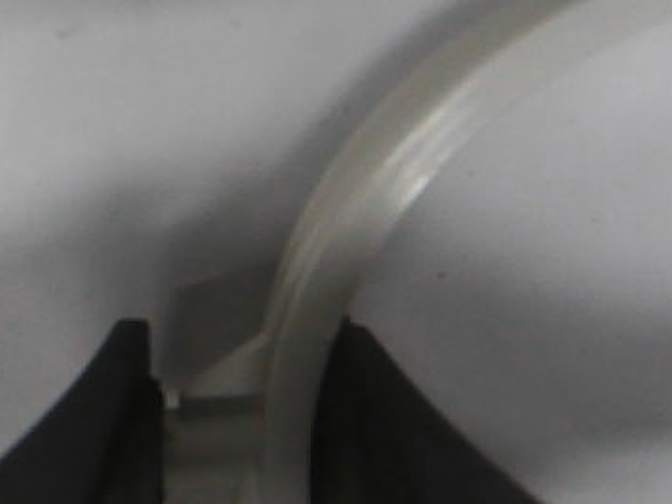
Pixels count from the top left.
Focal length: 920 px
[request] Which of the spot at pixel <543, 6> and the spot at pixel <473, 410> is the camera farther from?
[reply] The spot at pixel <473, 410>
[request] depth from camera for the spot at pixel <322, 164>
[reply] 123 millimetres
[request] Which object has the greater depth, the spot at pixel <561, 23> or the spot at pixel <533, 341>?
[reply] The spot at pixel <533, 341>
[request] Estimate the camera's range to the spot at pixel <552, 269>.
[reply] 134 millimetres
[request] For the log: distance between the spot at pixel <561, 23> and the spot at pixel <552, 269>?
[reply] 39 millimetres
[request] Determine the distance from the spot at pixel <322, 164> to the spot at pixel <473, 410>.
[reply] 44 millimetres
